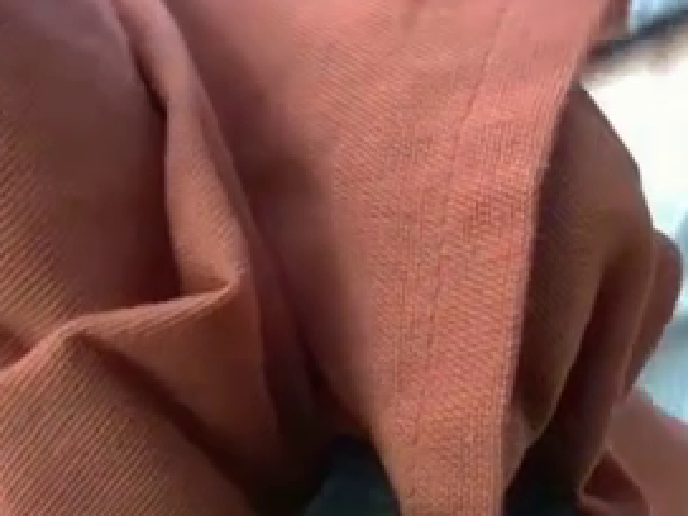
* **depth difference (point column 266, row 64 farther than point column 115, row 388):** 3 cm
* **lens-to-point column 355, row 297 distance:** 10 cm
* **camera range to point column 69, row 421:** 9 cm
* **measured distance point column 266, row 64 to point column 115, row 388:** 5 cm
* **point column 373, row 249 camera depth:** 10 cm
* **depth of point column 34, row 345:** 10 cm
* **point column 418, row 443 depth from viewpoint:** 9 cm
